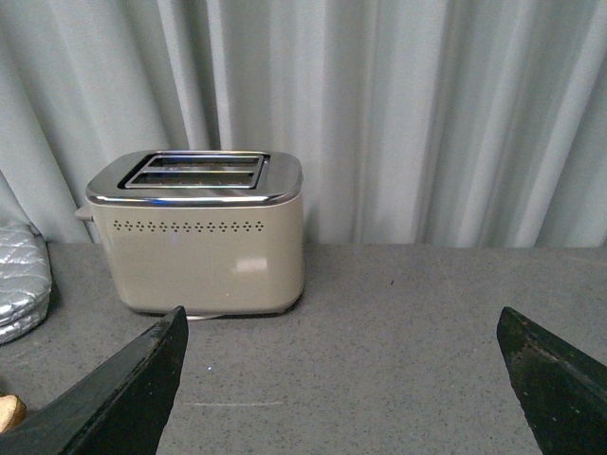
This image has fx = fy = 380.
Measured across, the toaster comes to 238 millimetres.
In this image, the depth of the toaster is roughly 422 millimetres.
